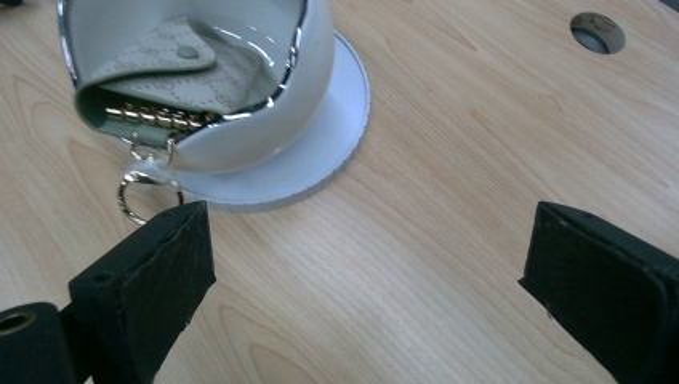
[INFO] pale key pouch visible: Yes
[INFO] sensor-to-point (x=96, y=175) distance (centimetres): 22.4
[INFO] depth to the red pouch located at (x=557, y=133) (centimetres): Red pouch not found
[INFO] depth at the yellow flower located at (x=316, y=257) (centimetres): Can't see any yellow flower
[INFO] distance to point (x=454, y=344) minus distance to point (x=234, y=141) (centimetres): 5.0
